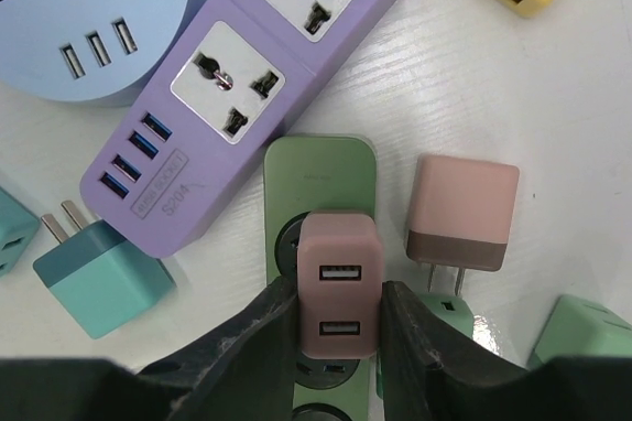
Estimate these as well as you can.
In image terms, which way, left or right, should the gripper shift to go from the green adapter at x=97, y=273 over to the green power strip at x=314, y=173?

right

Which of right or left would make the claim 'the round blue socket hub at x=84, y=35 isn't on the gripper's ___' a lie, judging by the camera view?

left

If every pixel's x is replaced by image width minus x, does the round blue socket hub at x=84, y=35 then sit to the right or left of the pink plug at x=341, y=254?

right

